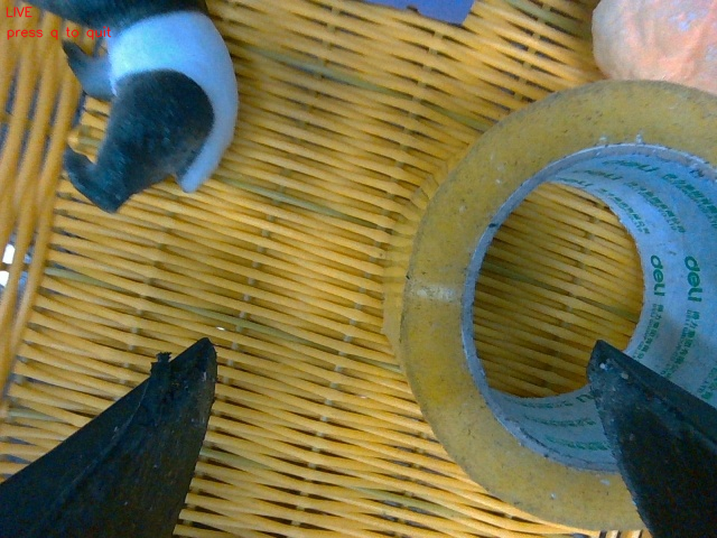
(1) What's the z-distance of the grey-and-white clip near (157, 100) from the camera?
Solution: 10.8 centimetres
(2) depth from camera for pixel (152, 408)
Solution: 7.5 centimetres
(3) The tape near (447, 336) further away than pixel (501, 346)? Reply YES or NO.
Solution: NO
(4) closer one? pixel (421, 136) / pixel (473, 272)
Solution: pixel (473, 272)
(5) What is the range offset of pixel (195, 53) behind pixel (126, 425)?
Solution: 4.6 centimetres
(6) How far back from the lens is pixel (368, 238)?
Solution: 15.6 centimetres
